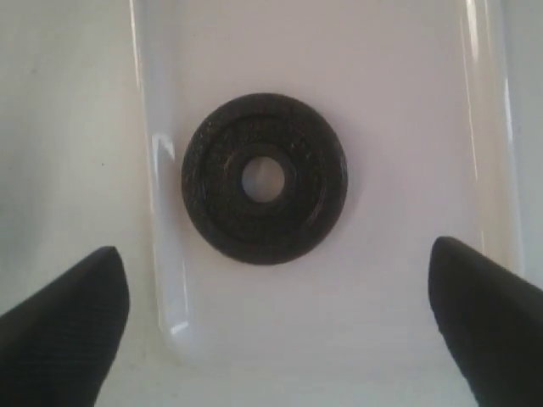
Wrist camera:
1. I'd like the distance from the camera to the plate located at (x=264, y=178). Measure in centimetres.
The camera is 23.8 cm from the plate located at (x=264, y=178).
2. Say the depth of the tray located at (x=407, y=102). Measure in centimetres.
About 23.7 cm from the camera.
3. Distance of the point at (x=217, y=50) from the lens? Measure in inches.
Depth: 10.0 in.
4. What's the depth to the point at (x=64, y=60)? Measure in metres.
0.267 m or so.
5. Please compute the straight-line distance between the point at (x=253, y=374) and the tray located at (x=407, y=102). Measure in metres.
~0.177 m
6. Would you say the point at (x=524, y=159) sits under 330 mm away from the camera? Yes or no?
yes
